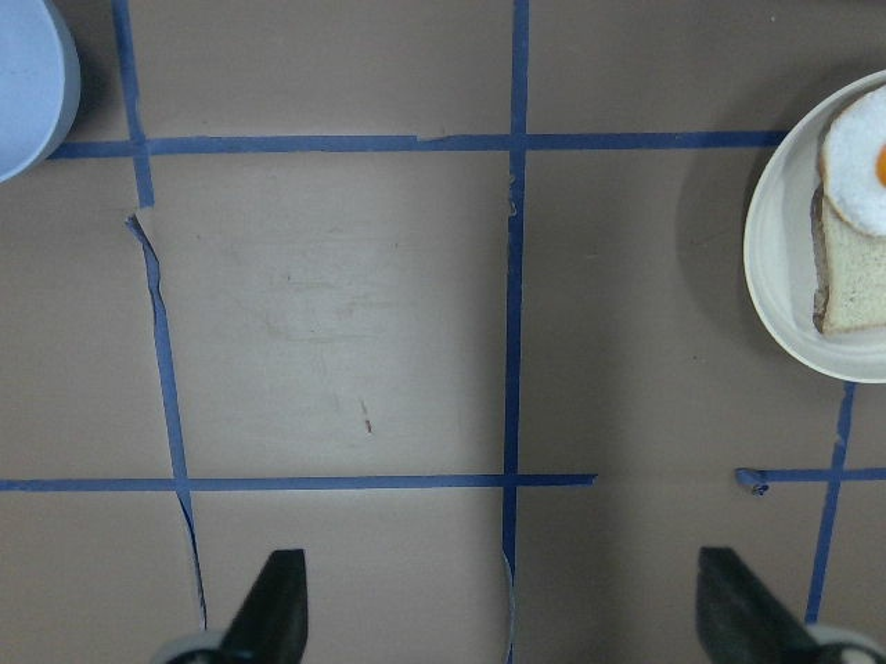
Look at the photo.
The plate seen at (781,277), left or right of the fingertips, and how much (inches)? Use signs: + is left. -8.1
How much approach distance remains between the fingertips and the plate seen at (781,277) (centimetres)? 27.1
